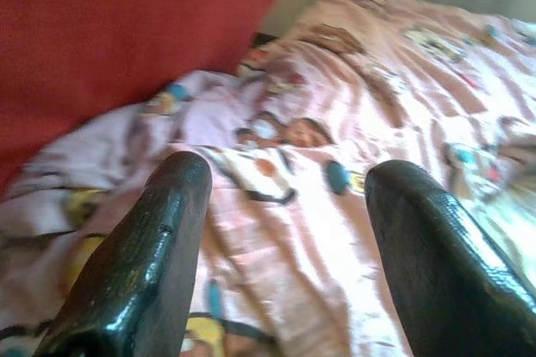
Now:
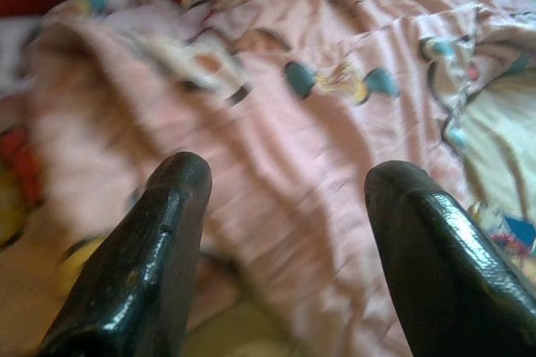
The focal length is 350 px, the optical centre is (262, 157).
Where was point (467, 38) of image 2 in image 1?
[487, 148]
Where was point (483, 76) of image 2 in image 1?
[504, 177]
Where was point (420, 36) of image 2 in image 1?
[445, 140]
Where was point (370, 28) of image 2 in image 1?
[404, 121]
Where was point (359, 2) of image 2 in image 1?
[396, 93]
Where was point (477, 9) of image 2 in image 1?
[502, 116]
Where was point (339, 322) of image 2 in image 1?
out of view
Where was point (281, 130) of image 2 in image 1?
[318, 229]
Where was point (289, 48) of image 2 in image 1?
[331, 141]
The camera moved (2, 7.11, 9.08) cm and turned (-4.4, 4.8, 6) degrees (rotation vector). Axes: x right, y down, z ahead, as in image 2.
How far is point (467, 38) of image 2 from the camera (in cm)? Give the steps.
Match in image 1: (487, 148)
Lens distortion: small
Corrected for the turn = (487, 148) rotated by (4.4, -4.8, -6) degrees = (446, 101)
Disparity in y = 101 − 38 = 63 px
Pixels from centre = 101 − 157 = -56 px
Depth = (focal length × move down − pixels from centre × move ahead) ÷ disparity = (350 × 7.11 − (-56) × 9.08) ÷ 63 = (2488.5 − (-508.48)) ÷ 63 = 2996.98 ÷ 63 = 47.6 cm
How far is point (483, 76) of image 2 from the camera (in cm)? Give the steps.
Match in image 1: (504, 177)
Lens distortion: small
Corrected for the turn = (504, 177) rotated by (4.4, -4.8, -6) degrees = (463, 127)
Disparity in y = 127 − 76 = 51 px
Pixels from centre = 127 − 157 = -30 px
Depth = (focal length × move down − pixels from centre × move ahead) ÷ disparity = (350 × 7.11 − (-30) × 9.08) ÷ 51 = (2488.5 − (-272.4)) ÷ 51 = 2760.9 ÷ 51 = 54.1 cm
